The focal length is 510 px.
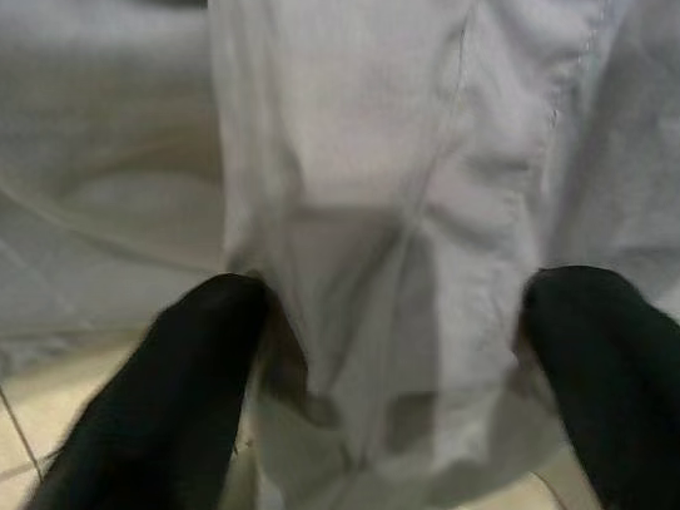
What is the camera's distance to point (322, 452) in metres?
0.102

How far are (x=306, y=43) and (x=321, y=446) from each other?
0.075 metres

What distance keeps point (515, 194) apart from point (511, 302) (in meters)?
0.021

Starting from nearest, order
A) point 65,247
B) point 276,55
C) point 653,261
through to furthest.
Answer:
1. point 276,55
2. point 653,261
3. point 65,247

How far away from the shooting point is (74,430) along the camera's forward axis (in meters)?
0.065

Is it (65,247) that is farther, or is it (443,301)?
(65,247)

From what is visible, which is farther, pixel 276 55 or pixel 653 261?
pixel 653 261

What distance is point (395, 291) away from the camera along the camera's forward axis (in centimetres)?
9.0

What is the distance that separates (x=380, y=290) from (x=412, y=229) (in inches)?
0.48

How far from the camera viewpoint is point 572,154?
0.097 m

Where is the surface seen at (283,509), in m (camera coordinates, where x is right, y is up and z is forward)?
(-0.012, -0.054, 0.109)

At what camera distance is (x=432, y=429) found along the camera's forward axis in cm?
10.3

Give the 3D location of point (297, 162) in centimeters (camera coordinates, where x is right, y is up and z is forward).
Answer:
(-0.7, 1.5, 8.2)

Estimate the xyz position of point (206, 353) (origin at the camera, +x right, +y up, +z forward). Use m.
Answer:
(-0.019, -0.014, 0.074)

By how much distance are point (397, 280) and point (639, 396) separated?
41 mm

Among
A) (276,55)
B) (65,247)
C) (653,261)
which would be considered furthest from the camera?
(65,247)

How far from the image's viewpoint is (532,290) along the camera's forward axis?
95 mm

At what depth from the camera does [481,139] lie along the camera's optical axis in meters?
0.090

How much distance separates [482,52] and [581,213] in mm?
38

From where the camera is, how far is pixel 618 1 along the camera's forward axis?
0.295ft

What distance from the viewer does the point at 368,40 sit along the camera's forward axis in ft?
0.262

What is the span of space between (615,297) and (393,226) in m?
0.037
